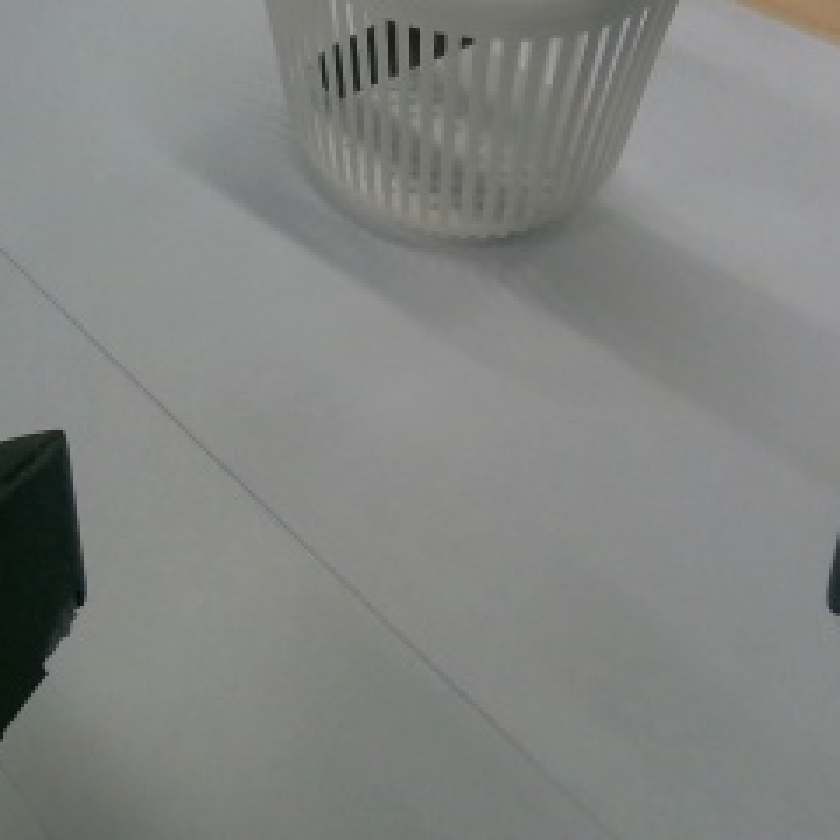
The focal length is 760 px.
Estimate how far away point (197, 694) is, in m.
0.193
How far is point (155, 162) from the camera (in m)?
0.294
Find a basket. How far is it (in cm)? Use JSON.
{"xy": [467, 134], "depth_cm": 22.1}
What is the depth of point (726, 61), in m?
0.311
